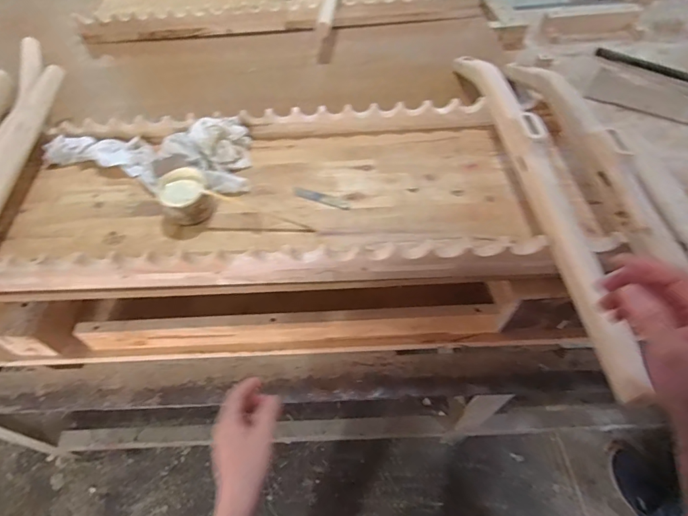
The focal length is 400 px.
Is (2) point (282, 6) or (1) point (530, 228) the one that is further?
(2) point (282, 6)

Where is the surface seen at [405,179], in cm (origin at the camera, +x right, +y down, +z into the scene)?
(10.4, -13.5, 69.2)

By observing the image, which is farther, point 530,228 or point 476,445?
point 476,445

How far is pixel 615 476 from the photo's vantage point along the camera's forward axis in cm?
125.5

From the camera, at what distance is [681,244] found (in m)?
0.622

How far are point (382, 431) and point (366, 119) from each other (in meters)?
0.893

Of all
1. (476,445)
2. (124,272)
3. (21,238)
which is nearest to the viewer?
(124,272)

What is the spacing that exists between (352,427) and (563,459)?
67.7 centimetres

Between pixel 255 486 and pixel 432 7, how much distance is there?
1.121 m

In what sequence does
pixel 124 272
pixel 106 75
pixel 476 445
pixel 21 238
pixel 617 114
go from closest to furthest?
pixel 124 272
pixel 21 238
pixel 106 75
pixel 617 114
pixel 476 445

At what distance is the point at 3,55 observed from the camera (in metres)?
1.130

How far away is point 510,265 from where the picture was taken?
0.588 m

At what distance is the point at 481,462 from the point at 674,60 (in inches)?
51.32

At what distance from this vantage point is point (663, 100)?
1098 mm

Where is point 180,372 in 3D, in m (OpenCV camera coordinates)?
(-0.292, 0.204, 0.688)

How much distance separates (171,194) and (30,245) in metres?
0.248

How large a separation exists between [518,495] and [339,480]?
533 millimetres

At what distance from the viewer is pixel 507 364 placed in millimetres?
704

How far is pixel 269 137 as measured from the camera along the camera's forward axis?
758 mm

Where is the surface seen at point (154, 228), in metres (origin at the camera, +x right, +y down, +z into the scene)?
(-0.311, -0.049, 0.630)

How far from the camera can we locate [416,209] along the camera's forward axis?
2.158 feet

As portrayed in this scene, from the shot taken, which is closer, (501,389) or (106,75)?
(501,389)

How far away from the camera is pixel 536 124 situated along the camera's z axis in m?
0.624
